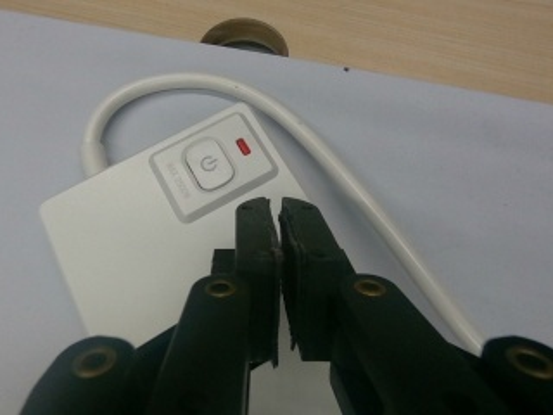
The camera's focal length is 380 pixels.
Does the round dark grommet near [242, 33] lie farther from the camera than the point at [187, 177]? yes
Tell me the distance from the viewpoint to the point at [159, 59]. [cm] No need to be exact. 17 cm
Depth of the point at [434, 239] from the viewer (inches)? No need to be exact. 6 in
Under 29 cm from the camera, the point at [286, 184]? yes
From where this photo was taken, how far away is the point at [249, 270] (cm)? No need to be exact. 8 cm
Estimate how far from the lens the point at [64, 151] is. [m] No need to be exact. 0.16 m
